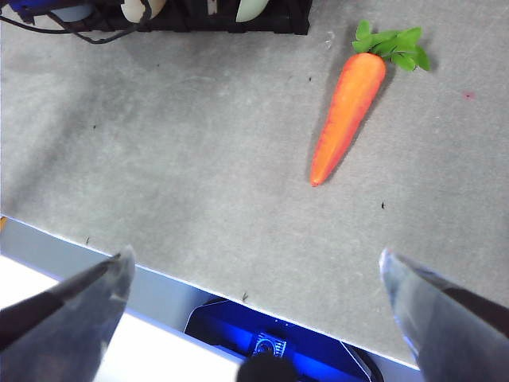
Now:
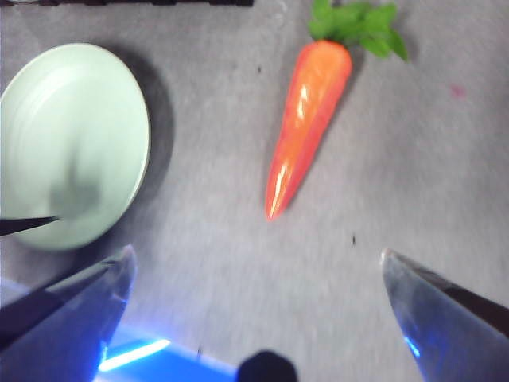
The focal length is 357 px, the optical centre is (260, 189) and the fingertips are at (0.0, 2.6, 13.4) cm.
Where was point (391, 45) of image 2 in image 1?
[416, 61]
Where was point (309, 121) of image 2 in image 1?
[351, 110]
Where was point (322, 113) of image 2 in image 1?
[361, 105]
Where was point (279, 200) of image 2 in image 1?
[321, 171]
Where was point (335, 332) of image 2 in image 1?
[364, 279]
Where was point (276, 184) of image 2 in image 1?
[320, 158]
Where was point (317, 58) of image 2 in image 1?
[360, 64]
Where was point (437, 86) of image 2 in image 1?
[452, 91]
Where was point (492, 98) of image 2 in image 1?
[495, 99]
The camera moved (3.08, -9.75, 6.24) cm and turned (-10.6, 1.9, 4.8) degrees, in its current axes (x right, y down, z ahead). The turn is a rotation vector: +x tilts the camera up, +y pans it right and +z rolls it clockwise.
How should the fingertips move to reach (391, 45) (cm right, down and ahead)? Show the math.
Match in image 1: (416, 61)
Lens distortion: small
Without the rotation = (416, 61) rotated by (10.6, -1.9, -4.8) degrees = (401, -31)
Shift in y = -31 - 45 = -76 px
Pixels from centre = -31 - 189 = -220 px
Depth = (focal length * move down - pixels from centre * move ahead) / shift = (357 * (-9.75) - (-220) * 6.24) / (-76) = (-3480.75 - (-1372.8)) / (-76) = -2107.95 / (-76) = 27.7 cm
Right of the camera: about 10.1 cm
Down from the camera: about -11.1 cm
Offset = (right, down, depth) - fingertips = (10.1, -11.1, 27.7) - (0.0, 2.6, 13.4) = (10.1, -13.7, 14.3) cm
Between the fingers? no
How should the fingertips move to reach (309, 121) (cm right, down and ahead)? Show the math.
Match in image 1: (351, 110)
Lens distortion: small
Without the rotation = (351, 110) rotated by (10.6, -1.9, -4.8) degrees = (334, 30)
Shift in y = 30 - 121 = -91 px
Pixels from centre = 30 - 189 = -159 px
Depth = (focal length * move down - pixels from centre * move ahead) / shift = (357 * (-9.75) - (-159) * 6.24) / (-91) = (-3480.75 - (-992.16)) / (-91) = -2488.59 / (-91) = 27.3 cm
Right of the camera = (x - centre x) * depth / focal length = (309 - 260) * 27.3 / 357 = 3.7 cm
Down from the camera = (y - centre y) * depth / focal length = (121 - 189) * 27.3 / 357 = -5.2 cm
Offset = (right, down, depth) - fingertips = (3.7, -5.2, 27.3) - (0.0, 2.6, 13.4) = (3.7, -7.8, 13.9) cm
Between the fingers? no
